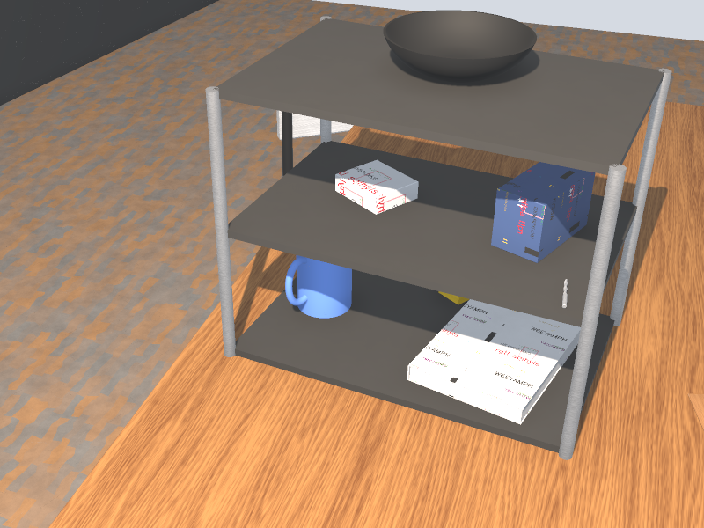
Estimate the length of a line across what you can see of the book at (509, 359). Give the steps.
Actual size ≈ 16.2 cm
Edge pixels: (439, 332), (553, 377)
Size in the image = √((553 - 439)² + (377 - 332)²) = 123 px
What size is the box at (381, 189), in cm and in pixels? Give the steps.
Actual size ≈ 9.5 cm
Edge pixels: (345, 170), (406, 202)
Size in the image = √((406 - 345)² + (202 - 170)²) = 69 px
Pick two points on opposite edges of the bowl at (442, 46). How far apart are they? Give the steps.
Actual size ≈ 17.7 cm
Edge pixels: (389, 46), (532, 46)
Size in the image = 532 - 389 = 143 px
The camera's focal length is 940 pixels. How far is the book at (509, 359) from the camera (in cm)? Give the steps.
Distance = focal length × actual size / size in the image = 940 × 16.2 / 123 = 123.8 cm
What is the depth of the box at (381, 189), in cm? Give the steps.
Distance = focal length × actual size / size in the image = 940 × 9.5 / 69 = 129.4 cm
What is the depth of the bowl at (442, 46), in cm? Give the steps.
Distance = focal length × actual size / size in the image = 940 × 17.7 / 143 = 116.3 cm
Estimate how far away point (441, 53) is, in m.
1.19
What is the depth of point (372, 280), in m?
1.44
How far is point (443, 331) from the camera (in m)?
1.28
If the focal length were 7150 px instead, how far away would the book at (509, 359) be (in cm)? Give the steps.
Distance = focal length × actual size / size in the image = 7150 × 16.2 / 123 = 941.7 cm
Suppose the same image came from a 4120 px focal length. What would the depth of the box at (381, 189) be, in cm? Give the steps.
Distance = focal length × actual size / size in the image = 4120 × 9.5 / 69 = 567.2 cm
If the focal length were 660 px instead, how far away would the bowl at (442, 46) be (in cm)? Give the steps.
Distance = focal length × actual size / size in the image = 660 × 17.7 / 143 = 81.7 cm
